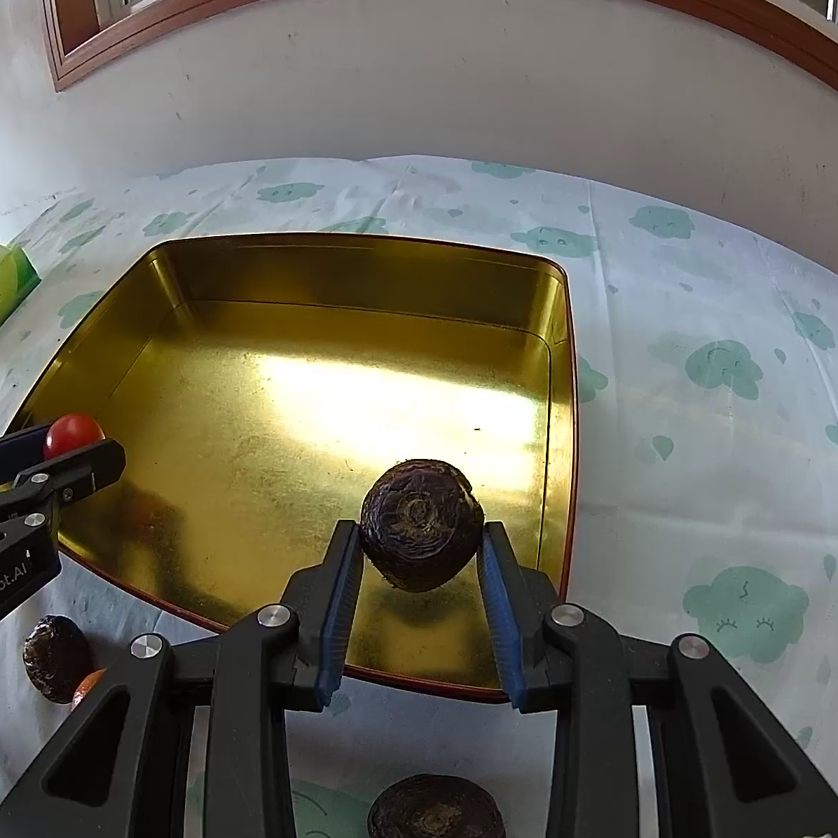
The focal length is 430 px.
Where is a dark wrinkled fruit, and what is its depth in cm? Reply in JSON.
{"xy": [420, 516], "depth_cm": 11.2}
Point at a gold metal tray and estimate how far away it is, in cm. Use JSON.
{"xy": [260, 377], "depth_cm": 20.9}
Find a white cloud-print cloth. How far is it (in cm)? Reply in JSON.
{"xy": [773, 494], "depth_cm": 16.1}
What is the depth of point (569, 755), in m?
0.04
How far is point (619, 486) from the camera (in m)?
0.17
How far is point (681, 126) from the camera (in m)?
0.34
